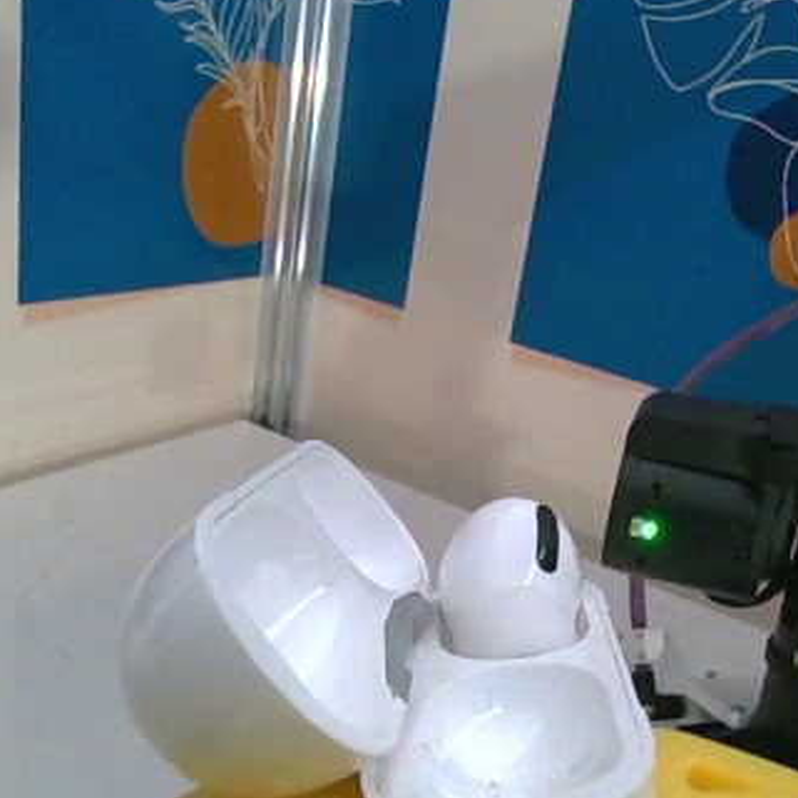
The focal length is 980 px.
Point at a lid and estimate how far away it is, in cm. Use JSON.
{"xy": [259, 692], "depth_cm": 6.1}
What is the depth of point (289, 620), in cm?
6.5
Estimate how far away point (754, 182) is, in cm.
72.4
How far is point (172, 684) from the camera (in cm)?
6.2
